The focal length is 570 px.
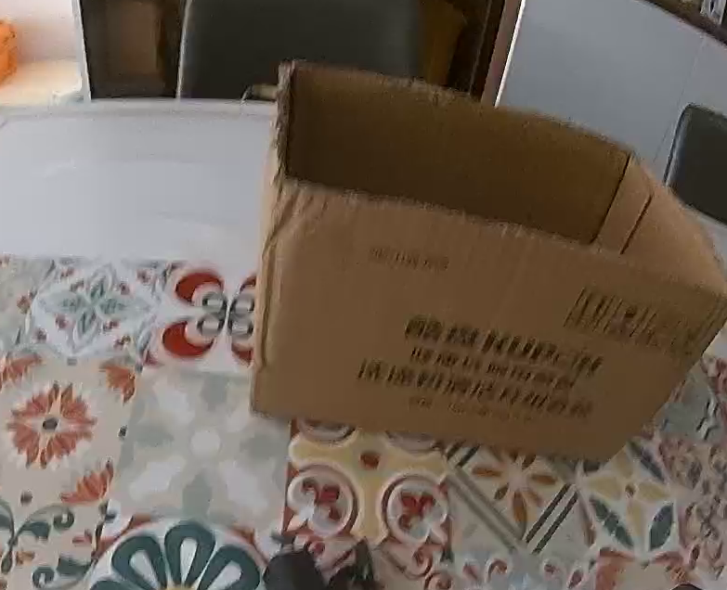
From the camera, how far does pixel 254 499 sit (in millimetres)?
274

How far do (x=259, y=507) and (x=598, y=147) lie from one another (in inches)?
12.05

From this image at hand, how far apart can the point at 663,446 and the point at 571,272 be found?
221mm

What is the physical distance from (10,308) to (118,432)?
5.43 inches

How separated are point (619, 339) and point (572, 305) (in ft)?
0.122

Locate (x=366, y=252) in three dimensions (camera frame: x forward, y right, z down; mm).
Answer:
(230, 1, -17)

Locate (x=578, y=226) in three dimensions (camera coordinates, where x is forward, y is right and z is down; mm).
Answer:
(389, 155, -55)

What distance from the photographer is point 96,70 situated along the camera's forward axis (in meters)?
1.101

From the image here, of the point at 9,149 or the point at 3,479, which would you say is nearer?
the point at 3,479

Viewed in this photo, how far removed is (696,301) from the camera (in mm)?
241

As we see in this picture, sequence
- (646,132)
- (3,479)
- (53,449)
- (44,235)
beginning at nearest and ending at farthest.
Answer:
(3,479) < (53,449) < (44,235) < (646,132)

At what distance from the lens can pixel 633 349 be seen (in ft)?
0.865

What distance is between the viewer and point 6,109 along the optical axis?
56.9cm

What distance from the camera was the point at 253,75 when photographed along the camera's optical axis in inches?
33.87

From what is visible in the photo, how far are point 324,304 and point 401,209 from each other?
0.059m

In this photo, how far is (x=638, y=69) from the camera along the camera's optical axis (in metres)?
1.002

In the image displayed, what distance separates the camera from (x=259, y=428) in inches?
12.09

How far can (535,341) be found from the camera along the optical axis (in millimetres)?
263

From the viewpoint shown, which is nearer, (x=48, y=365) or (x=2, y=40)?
(x=48, y=365)

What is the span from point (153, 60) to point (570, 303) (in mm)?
1173

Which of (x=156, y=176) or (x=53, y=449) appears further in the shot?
(x=156, y=176)

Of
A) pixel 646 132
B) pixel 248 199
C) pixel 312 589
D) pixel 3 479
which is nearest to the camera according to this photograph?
pixel 312 589

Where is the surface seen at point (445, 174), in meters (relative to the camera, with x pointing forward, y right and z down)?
(0.365, 0.055, -0.079)
